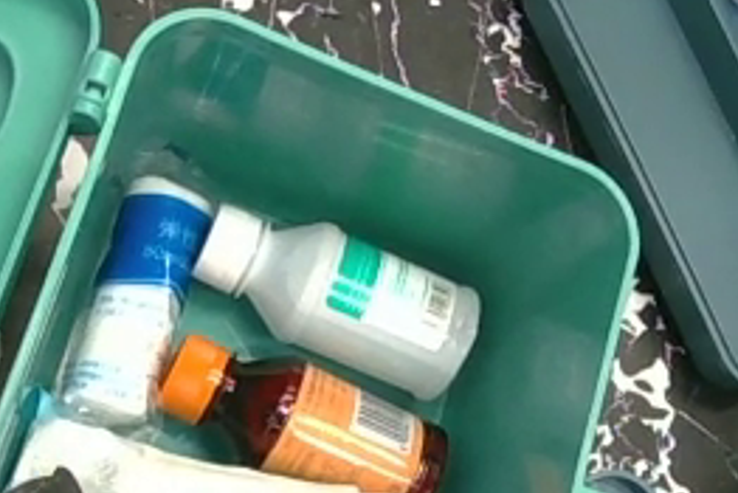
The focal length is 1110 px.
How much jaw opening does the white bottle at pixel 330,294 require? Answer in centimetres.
Close to 4.1 centimetres.
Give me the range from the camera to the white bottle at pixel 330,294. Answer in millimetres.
It's 381 millimetres away.
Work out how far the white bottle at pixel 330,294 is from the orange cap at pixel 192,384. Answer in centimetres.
It's about 5.6 centimetres.
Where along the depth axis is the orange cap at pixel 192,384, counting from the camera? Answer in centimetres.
Roughly 36.9 centimetres from the viewpoint.
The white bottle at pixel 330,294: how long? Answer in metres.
Around 0.099 metres, longest side.
